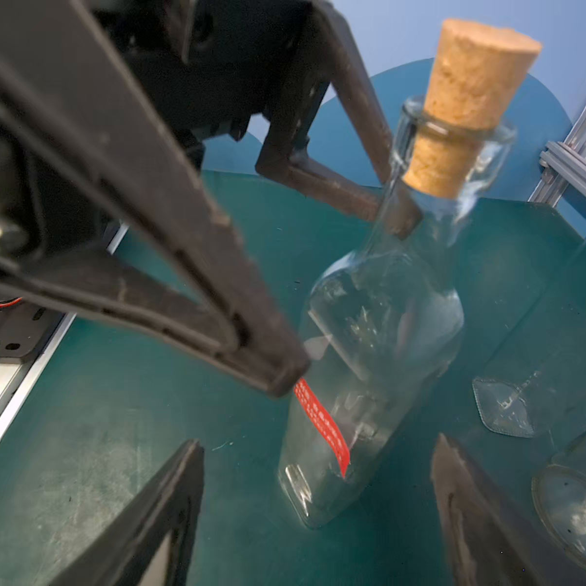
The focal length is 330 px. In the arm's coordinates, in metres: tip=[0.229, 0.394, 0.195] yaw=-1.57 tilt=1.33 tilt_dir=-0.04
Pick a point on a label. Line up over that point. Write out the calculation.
Label: pixel (322, 423)
Going straight down, the gripper lands at: (266, 584)
Gap right in the image ≈ 0.013 m
Gap up in the image ≈ 0.036 m
Image right, in the arm's axes = (cos(yaw), sin(yaw)) = (cos(-1.57), sin(-1.57)) = (0.001, -1.000)
Image up, in the arm's axes = (-sin(yaw), cos(yaw)) = (1.000, 0.001)
Move = gap right × image right + gap up × image up = 0.013 × (0.001, -1.000) + 0.036 × (1.000, 0.001) = (0.036, -0.013) m
Goal = tip + move = (0.229, 0.394) + (0.036, -0.013) = (0.265, 0.381) m
Distance to move = √(0.036² + (-0.013)²) = 0.038 m
Already lined up (within 0.02 m)? 0.038 ≥ 0.02, so no
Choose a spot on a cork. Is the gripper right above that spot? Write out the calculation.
Cork: pixel (471, 76)
Going straight down, the gripper lands at: (266, 584)
Gap right in the image ≈ 0.024 m
Gap up in the image ≈ 0.052 m
Image right, in the arm's axes = (cos(yaw), sin(yaw)) = (cos(-1.57), sin(-1.57)) = (0.001, -1.000)
Image up, in the arm's axes = (-sin(yaw), cos(yaw)) = (1.000, 0.001)
Move = gap right × image right + gap up × image up = 0.024 × (0.001, -1.000) + 0.052 × (1.000, 0.001) = (0.052, -0.024) m
Goal = tip + move = (0.229, 0.394) + (0.052, -0.024) = (0.281, 0.370) m
Distance to move = √(0.052² + (-0.024)²) = 0.057 m
Lined up (within 0.02 m)? 0.057 ≥ 0.02, so no
